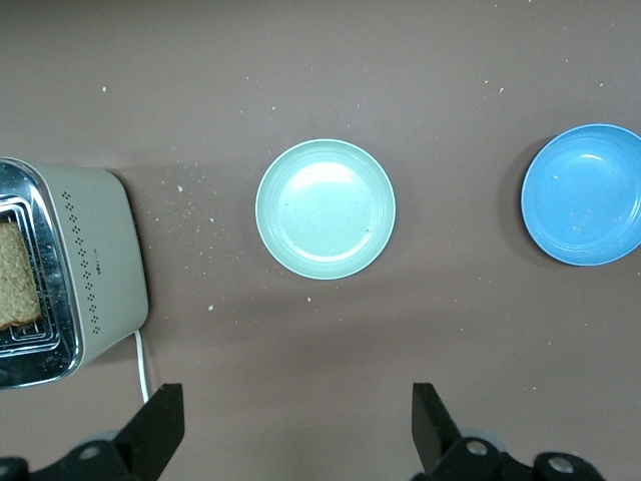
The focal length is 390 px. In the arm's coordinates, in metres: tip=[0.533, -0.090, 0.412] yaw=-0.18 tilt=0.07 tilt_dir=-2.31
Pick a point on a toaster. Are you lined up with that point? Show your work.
Toaster: pixel (70, 212)
Going straight down, the gripper lands at: (327, 245)
Error right in the picture ≈ -0.281 m
Error up in the picture ≈ 0.063 m
Picture right, in the arm's axes = (cos(yaw), sin(yaw)) = (cos(-0.18), sin(-0.18)) = (0.984, -0.179)
Picture up, in the arm's axes = (-sin(yaw), cos(yaw)) = (0.179, 0.984)
Move = error right × picture right + error up × picture up = -0.281 × (0.984, -0.179) + 0.063 × (0.179, 0.984) = (-0.265, 0.112) m
Target = tip + move = (0.533, -0.090) + (-0.265, 0.112) = (0.268, 0.022) m
Length of the move = √((-0.265)² + 0.112²) = 0.288 m
Lined up (within 0.02 m)? 0.288 ≥ 0.02, so no
